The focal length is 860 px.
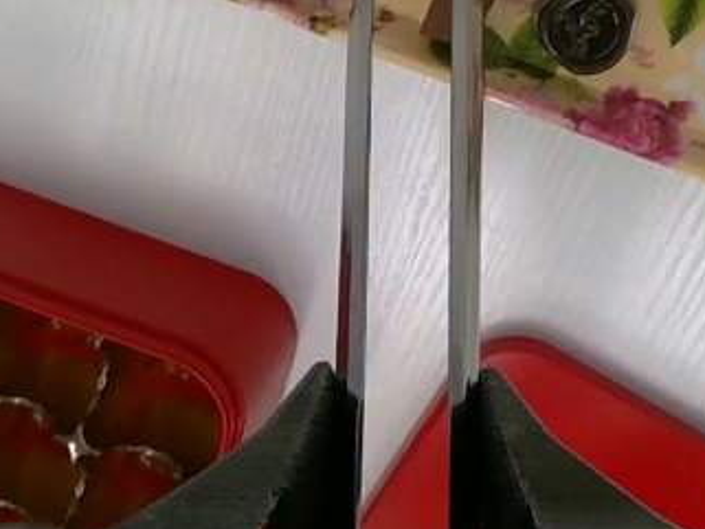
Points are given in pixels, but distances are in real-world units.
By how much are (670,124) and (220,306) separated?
0.14m

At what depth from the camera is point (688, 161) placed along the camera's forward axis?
0.23 metres

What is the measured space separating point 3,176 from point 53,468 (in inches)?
3.85

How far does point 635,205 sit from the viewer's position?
0.817 feet

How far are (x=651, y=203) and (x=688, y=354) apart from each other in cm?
5.1

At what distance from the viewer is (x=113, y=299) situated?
24.9cm

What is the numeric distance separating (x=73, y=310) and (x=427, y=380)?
114mm

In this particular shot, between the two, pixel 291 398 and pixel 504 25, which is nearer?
pixel 291 398

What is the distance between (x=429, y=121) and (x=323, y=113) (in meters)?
0.03

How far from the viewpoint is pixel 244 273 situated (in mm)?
286

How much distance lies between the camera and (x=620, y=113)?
23.4cm

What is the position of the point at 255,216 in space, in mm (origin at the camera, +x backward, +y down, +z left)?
(-279, -15, 30)

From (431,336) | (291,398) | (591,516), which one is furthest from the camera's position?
(431,336)

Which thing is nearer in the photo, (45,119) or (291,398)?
(291,398)

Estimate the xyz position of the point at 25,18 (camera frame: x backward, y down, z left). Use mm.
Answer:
(-274, -76, 100)

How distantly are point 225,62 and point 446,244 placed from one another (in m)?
0.09

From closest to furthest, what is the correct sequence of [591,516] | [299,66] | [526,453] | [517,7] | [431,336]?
[591,516], [526,453], [517,7], [299,66], [431,336]

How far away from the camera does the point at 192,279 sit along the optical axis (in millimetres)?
272

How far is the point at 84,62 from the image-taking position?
274 millimetres

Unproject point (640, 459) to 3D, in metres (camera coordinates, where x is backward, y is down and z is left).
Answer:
(-0.273, 0.064, -0.094)

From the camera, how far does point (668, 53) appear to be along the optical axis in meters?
0.23

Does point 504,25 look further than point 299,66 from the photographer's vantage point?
No

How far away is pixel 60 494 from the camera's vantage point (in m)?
0.28
